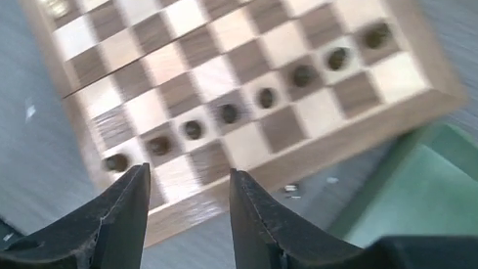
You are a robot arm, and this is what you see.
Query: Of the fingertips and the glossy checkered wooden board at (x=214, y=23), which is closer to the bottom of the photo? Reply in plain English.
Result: The fingertips are nearer the bottom of the photo than the glossy checkered wooden board at (x=214, y=23).
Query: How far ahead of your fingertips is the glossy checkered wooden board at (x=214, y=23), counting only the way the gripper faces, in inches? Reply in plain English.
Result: Moving straight along its axis, the tool tip reaches the level of the glossy checkered wooden board at (x=214, y=23) after 7.2 inches.
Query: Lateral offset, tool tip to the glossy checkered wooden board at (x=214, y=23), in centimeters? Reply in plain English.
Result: Seen from the wrist camera, the glossy checkered wooden board at (x=214, y=23) is offset from the fingertips by 1.8 centimeters to the right.
